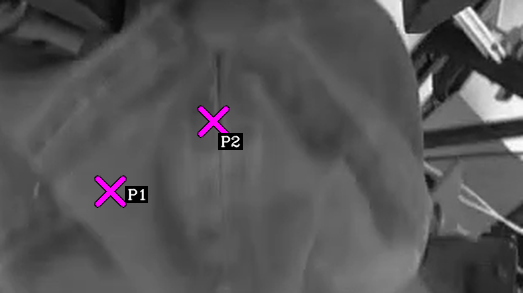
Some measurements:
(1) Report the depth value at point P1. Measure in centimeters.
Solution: 11.7
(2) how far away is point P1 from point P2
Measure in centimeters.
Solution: 2.6
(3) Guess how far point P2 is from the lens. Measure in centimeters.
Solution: 11.4
